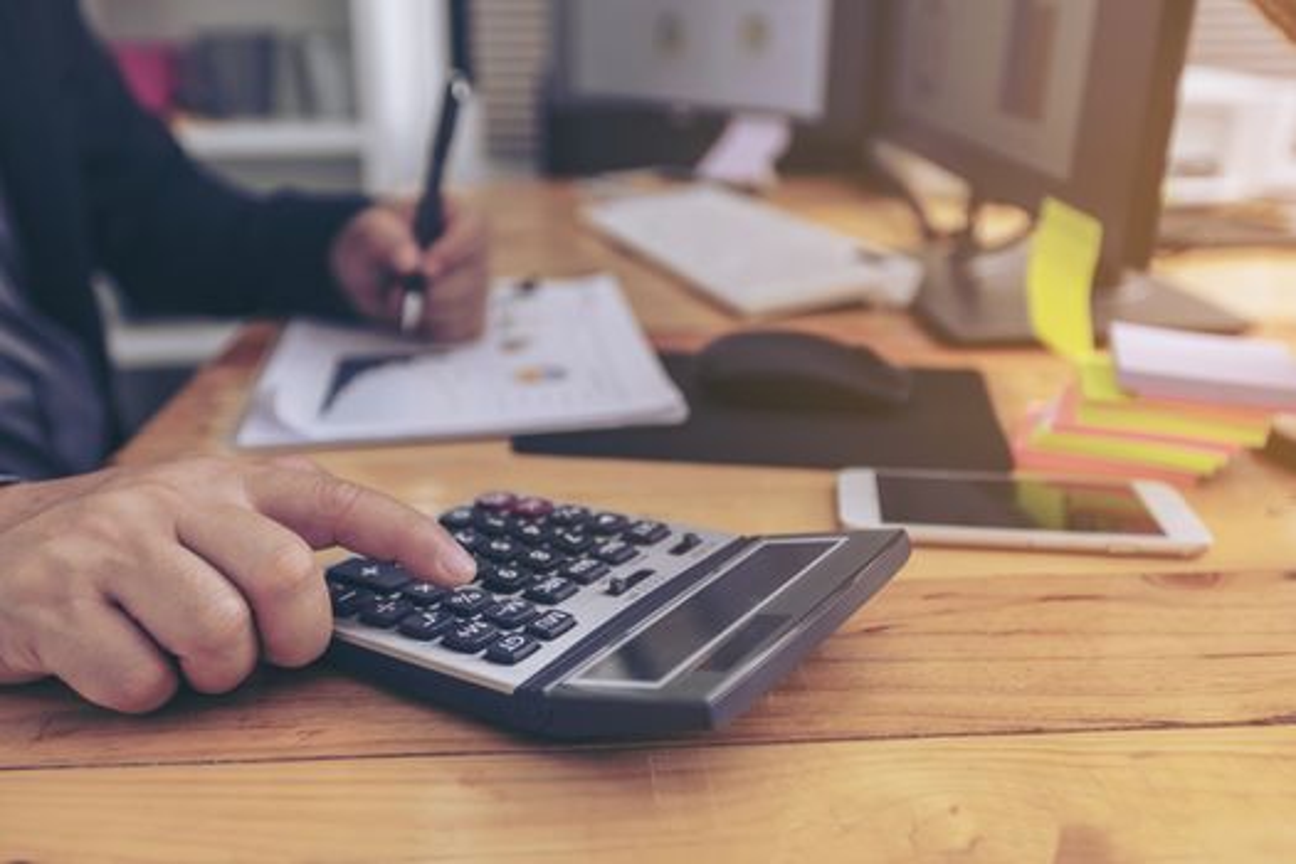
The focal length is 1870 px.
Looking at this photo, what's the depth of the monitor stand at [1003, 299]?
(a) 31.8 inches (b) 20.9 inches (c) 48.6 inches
c

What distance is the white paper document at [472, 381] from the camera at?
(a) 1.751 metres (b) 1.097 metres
b

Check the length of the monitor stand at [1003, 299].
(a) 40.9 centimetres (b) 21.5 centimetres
b

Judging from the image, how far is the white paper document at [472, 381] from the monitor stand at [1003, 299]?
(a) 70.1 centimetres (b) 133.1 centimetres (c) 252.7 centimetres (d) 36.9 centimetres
d

